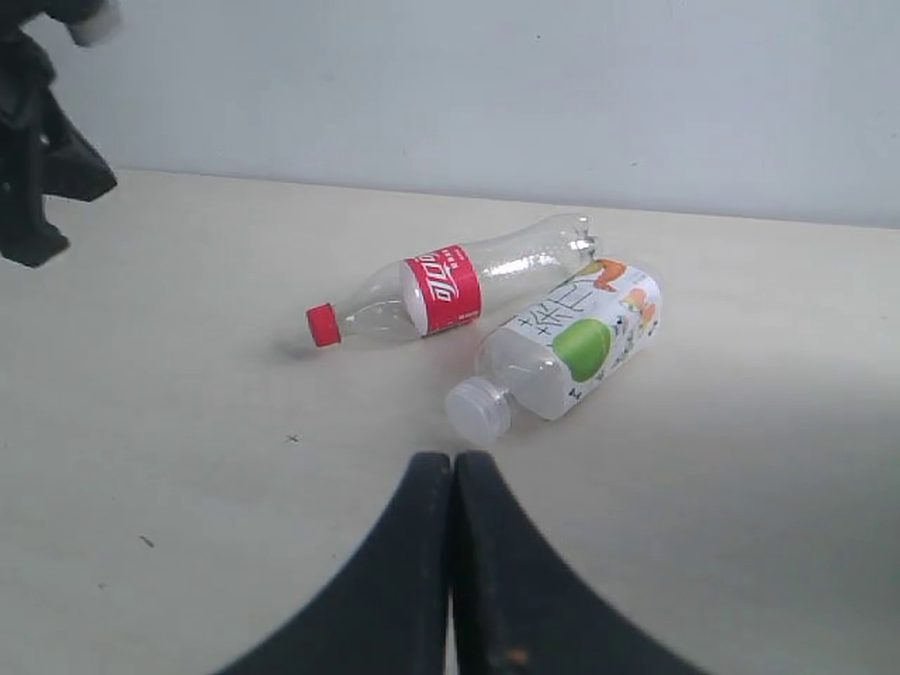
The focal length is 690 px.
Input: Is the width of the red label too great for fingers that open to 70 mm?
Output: no
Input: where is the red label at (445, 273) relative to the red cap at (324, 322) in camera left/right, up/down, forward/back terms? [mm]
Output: right: 92 mm, then up: 38 mm, then forward: 13 mm
